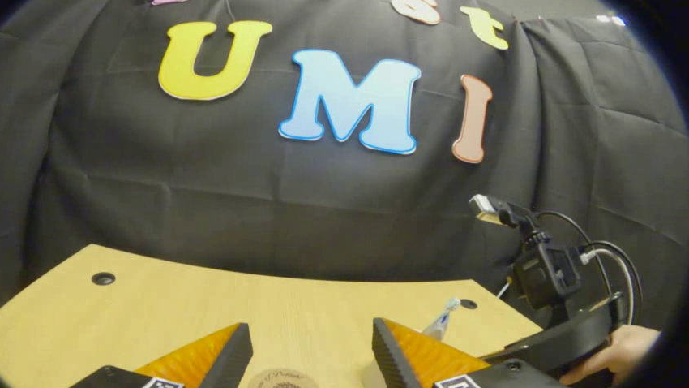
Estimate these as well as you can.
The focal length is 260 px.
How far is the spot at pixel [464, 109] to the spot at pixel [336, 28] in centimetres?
roughly 53.1 centimeters

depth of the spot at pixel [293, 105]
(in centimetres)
roughly 71.3 centimeters

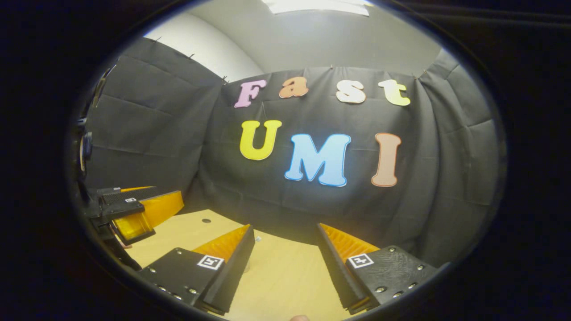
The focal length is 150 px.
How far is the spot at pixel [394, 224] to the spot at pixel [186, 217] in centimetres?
roughly 121.0 centimeters

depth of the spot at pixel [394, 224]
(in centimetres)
roughly 55.6 centimeters

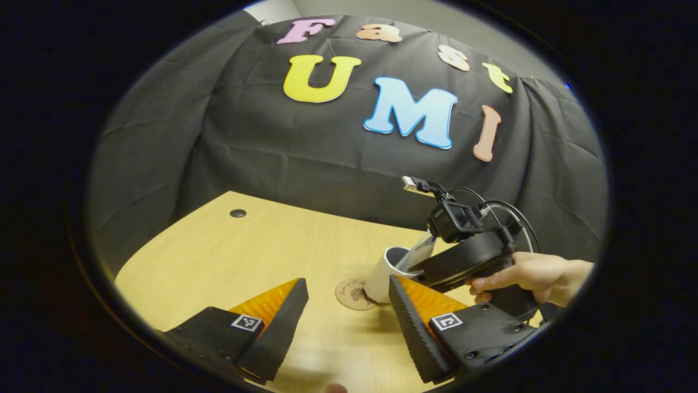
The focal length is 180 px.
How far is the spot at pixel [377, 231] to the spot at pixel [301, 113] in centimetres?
roughly 66.5 centimeters

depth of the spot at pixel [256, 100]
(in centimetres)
roughly 63.7 centimeters

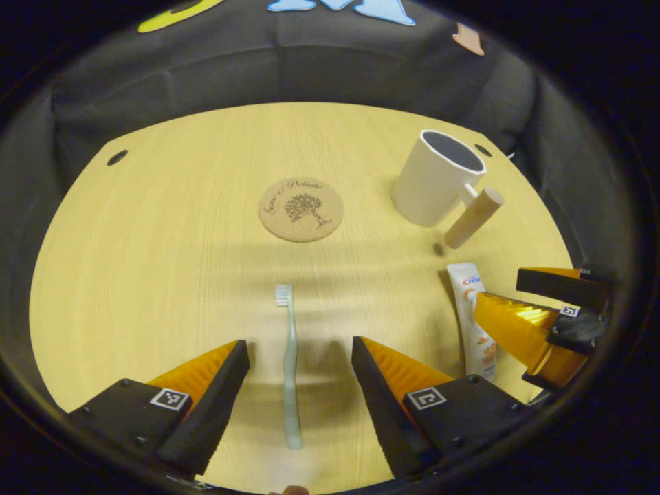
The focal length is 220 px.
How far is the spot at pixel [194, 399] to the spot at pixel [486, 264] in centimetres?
roughly 31.8 centimeters

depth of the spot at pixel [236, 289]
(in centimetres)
roughly 18.1 centimeters

